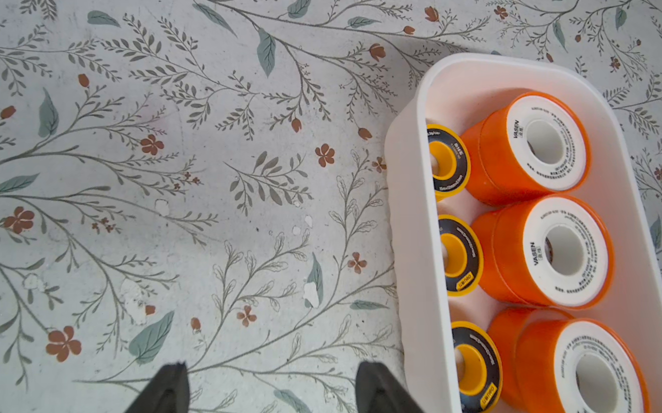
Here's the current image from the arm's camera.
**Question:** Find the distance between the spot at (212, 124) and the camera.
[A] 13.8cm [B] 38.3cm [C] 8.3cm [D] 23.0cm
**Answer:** D

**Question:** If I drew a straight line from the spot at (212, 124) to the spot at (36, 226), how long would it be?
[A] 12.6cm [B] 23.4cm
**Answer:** A

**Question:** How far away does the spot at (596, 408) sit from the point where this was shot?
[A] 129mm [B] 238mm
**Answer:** B

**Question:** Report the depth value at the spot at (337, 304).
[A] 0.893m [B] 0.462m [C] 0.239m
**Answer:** C

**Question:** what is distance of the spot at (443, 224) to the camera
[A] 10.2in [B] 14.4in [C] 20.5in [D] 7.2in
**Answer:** A

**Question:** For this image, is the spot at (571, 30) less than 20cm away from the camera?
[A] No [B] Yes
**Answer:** A

